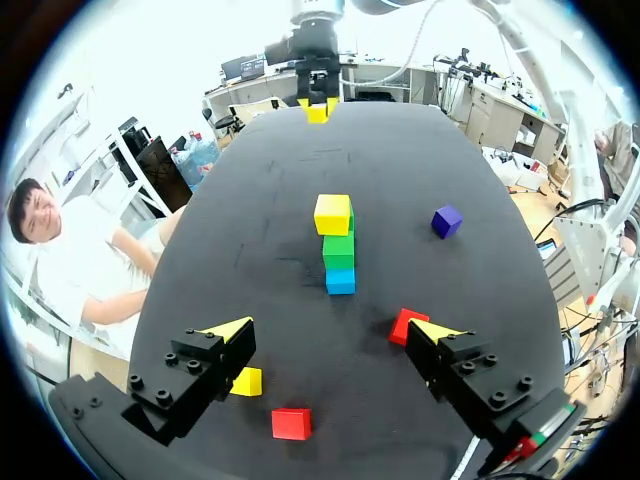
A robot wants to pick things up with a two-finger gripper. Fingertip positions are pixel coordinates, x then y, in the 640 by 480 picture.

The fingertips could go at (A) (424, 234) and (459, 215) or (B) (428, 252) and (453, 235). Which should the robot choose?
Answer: A

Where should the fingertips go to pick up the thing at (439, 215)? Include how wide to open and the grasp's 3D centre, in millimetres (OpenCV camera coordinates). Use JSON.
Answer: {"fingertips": [[425, 211], [464, 241]], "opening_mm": 75, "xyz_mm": [165, -27, 270]}

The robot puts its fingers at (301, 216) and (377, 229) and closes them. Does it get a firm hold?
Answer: Yes

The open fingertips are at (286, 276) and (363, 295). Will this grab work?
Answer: No

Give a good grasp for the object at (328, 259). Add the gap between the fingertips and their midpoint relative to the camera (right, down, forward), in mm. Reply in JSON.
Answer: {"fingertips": [[307, 242], [365, 239]], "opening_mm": 58, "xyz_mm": [6, -4, 210]}

